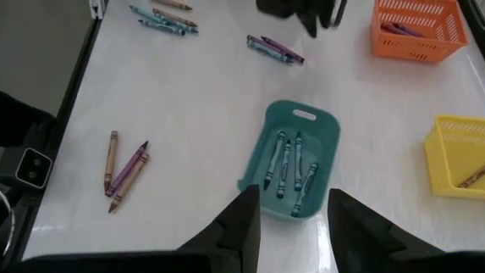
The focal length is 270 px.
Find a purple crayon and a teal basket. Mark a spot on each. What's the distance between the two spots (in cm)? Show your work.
Purple crayon: pixel (117, 183), depth ≈ 37.1 cm
Teal basket: pixel (292, 117), depth ≈ 40.3 cm
Offset across the image ≈ 26.0 cm
Depth offset = 40.3 - 37.1 = 3.2 cm
Total distance = √(offset across the image² + depth offset²) = √(26.0² + 3.2²) = 26.2 cm
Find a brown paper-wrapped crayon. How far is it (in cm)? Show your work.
Location: (143, 160)
Edges: (110, 212), (147, 153)
Size in pixels = √((147 - 110)² + (212 - 153)²) = 70 px
Real size ≈ 9.2 cm
Distance from the camera = focal length · real size / size in pixels = 270 · 9.2 / 70 = 35.5 cm
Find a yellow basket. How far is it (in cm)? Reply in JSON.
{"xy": [468, 142], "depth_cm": 42.6}
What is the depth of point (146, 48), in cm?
48.6
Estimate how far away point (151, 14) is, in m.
0.511
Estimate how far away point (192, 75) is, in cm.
46.7
